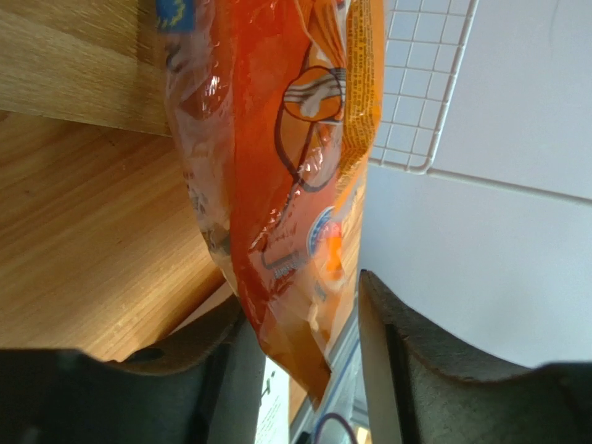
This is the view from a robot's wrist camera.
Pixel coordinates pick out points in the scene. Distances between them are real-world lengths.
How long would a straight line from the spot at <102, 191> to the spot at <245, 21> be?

2.8 inches

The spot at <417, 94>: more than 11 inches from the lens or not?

No

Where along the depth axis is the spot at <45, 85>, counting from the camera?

3.5 inches

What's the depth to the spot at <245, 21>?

3.3 inches

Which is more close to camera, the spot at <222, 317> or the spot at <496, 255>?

The spot at <222, 317>

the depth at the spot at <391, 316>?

3.7 inches

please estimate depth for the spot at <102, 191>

4.9 inches

